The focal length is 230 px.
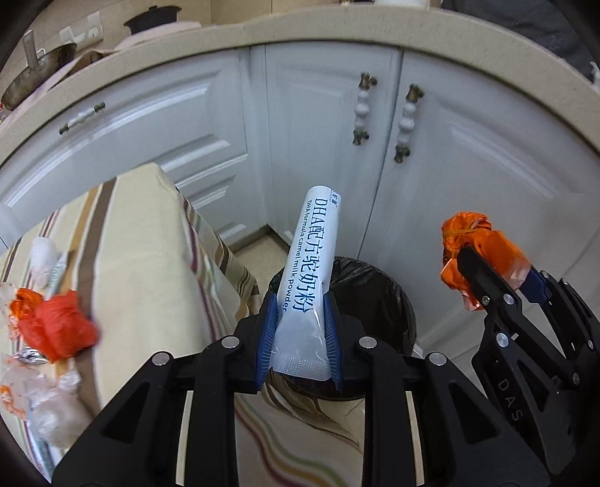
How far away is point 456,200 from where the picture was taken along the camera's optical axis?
0.274 meters

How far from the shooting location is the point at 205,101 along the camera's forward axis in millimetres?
452

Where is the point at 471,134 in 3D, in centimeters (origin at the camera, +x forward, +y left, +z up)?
(20.7, -21.3, 13.4)

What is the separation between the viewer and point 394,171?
1.114ft

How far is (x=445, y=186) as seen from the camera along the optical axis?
0.278m

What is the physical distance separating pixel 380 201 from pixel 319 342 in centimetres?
34.7

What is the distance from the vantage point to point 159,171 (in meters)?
0.281

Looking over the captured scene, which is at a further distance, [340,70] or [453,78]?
[340,70]

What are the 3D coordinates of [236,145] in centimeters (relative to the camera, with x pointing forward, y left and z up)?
(59.9, 18.1, 27.4)

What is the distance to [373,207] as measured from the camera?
41.9cm

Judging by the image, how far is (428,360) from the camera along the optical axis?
6.4 centimetres

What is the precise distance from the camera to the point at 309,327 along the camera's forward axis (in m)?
0.105

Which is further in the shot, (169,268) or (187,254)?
(187,254)

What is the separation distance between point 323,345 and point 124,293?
16.0 cm

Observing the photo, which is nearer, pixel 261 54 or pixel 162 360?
pixel 162 360

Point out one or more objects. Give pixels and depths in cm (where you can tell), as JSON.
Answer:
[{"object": "red-orange wad", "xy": [56, 330]}, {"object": "striped bench", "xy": [142, 239], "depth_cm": 18.4}, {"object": "bin", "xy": [390, 299], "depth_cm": 42.3}, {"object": "white milk powder sachet", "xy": [309, 262], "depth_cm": 13.0}]

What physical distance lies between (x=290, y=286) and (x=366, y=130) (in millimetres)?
314

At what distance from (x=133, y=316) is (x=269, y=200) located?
2.196 ft
